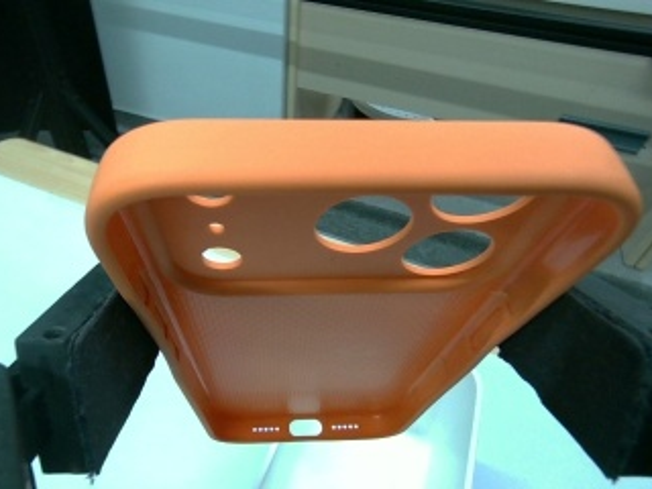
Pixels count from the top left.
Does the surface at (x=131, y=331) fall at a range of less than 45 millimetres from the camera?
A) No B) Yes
A
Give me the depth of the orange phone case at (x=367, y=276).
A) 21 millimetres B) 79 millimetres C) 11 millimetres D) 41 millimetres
B
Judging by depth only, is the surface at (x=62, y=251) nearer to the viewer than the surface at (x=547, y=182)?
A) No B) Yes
A
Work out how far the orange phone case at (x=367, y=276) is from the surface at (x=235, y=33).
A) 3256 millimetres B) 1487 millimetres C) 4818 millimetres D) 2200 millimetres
B
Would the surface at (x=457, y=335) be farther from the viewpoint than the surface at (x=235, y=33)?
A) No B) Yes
A
